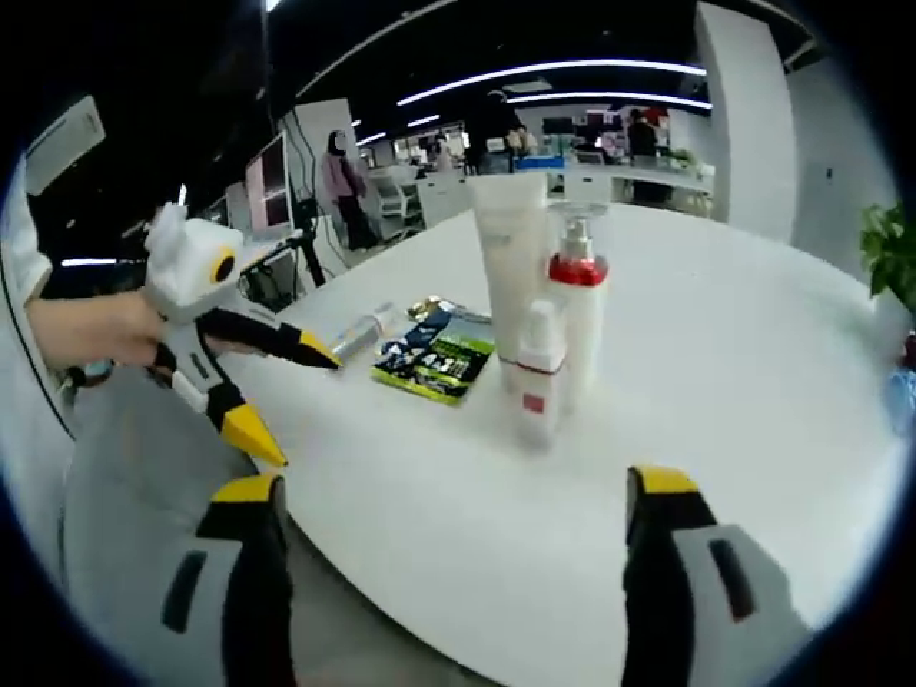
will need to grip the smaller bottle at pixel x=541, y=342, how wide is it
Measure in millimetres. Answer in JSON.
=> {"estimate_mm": 30}
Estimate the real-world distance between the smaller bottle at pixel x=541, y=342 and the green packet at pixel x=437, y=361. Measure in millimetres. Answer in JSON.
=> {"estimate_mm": 171}
